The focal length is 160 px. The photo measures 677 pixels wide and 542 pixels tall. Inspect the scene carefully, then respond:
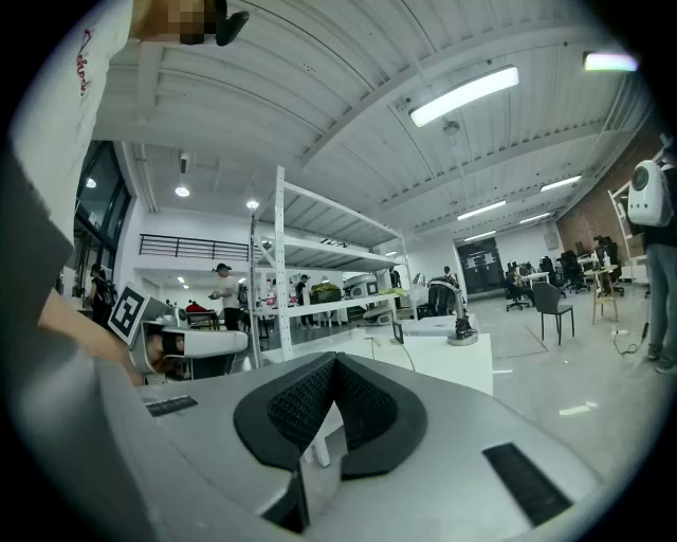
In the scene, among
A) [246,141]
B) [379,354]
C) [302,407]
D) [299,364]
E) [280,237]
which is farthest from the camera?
[246,141]

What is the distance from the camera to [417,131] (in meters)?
1.517

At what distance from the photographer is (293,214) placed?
138.2cm

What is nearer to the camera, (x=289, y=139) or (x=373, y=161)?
(x=289, y=139)

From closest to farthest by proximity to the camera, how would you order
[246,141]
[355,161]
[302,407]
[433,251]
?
[302,407]
[246,141]
[355,161]
[433,251]

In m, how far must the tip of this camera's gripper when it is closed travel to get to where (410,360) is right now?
0.622

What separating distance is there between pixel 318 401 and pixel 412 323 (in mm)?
2090

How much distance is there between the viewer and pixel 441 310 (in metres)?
2.380

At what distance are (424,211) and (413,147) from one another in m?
2.088

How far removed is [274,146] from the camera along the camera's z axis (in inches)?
64.00

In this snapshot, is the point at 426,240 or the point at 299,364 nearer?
the point at 299,364

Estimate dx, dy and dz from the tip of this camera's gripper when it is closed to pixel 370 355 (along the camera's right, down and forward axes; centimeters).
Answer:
(15.4, 35.1, 59.0)

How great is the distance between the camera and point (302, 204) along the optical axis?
1260 mm

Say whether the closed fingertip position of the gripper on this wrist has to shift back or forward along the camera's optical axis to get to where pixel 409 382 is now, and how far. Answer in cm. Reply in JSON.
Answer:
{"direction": "back", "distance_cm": 3.9}

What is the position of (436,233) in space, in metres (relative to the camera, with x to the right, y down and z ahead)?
(3.170, -1.198, 4.704)

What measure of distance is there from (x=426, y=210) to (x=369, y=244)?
2219 mm

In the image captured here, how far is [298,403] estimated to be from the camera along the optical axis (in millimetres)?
67

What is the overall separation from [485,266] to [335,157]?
5142mm

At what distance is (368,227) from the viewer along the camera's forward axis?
6.106 feet

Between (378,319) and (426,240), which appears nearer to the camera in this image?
(378,319)

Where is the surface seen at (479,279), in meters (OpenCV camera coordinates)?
(4.335, 0.314, 4.004)

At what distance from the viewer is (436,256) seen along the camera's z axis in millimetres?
4735

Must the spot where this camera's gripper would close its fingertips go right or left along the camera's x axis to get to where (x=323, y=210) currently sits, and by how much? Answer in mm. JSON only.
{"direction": "left", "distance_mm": 143}

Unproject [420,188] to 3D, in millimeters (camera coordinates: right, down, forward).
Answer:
(1489, -1494, 2576)

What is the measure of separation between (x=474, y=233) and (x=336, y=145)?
4864 mm

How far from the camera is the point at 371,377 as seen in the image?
0.077m

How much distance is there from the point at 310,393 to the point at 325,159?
2.457 m
